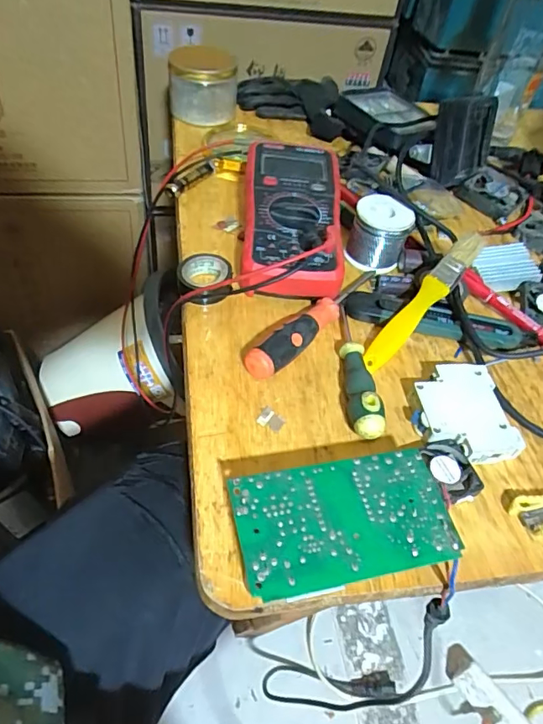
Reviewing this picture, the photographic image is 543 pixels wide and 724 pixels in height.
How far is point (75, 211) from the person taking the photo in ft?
2.360

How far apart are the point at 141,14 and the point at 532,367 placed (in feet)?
2.027

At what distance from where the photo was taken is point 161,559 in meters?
0.342

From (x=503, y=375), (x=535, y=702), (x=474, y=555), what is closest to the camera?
(x=474, y=555)

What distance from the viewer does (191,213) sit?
1.660 feet

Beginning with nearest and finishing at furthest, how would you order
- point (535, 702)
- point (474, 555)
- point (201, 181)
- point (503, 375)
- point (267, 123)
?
point (474, 555) → point (503, 375) → point (201, 181) → point (267, 123) → point (535, 702)

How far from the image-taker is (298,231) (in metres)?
0.433

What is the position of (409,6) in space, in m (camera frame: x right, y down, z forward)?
(0.202, -0.519, 0.737)

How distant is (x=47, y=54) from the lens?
568mm

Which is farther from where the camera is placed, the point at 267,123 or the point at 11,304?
the point at 11,304

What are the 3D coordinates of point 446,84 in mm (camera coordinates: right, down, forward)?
(256, -406, 737)

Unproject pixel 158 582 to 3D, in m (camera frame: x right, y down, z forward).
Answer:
(-0.077, 0.150, 0.339)

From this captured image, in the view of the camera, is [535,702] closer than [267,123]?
No

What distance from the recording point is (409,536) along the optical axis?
11.17 inches

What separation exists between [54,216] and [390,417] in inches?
22.98

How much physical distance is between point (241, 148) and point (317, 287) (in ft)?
0.697

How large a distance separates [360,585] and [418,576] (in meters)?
0.037

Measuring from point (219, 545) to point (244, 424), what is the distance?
0.283ft

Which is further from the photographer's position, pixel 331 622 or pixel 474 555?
pixel 331 622

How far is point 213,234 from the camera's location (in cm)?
48.7

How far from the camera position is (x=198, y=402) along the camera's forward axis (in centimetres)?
35.9

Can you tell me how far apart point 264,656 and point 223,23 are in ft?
2.925

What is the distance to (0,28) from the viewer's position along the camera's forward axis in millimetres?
556
